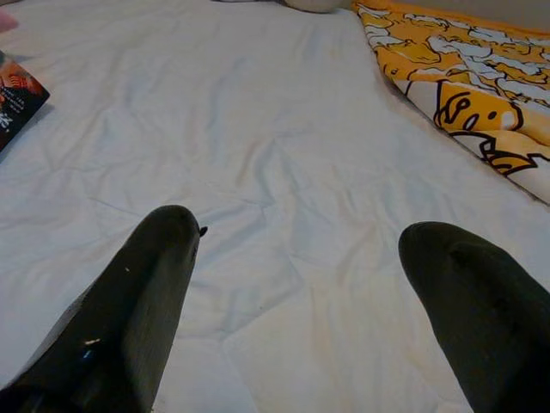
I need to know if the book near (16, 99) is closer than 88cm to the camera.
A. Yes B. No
A
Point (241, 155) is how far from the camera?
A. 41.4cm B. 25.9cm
A
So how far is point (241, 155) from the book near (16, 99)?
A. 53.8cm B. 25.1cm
B
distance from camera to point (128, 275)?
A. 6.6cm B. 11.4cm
A
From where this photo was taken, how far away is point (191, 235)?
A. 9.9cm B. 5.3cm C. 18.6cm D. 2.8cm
A
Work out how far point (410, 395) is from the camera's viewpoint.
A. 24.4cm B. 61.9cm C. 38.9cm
A
